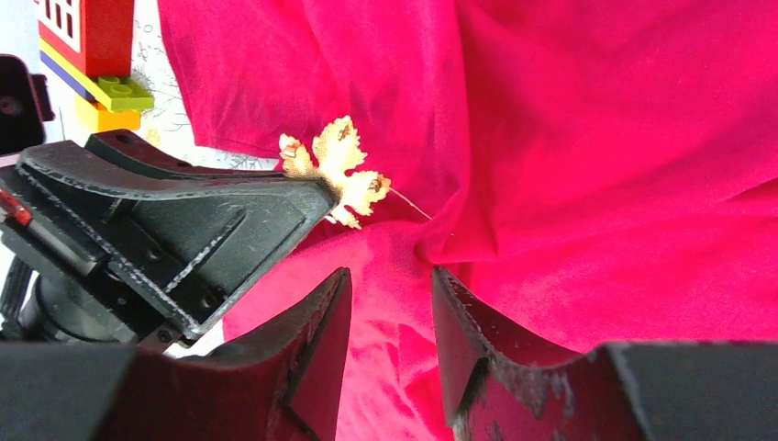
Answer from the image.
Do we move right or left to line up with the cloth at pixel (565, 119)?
I'd say right.
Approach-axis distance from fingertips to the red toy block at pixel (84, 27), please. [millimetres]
Roughly 193 millimetres ahead of the tips.
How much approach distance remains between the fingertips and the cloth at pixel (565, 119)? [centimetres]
The cloth at pixel (565, 119): 5.3 centimetres.
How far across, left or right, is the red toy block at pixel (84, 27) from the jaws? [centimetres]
Roughly 20.9 centimetres to the left.
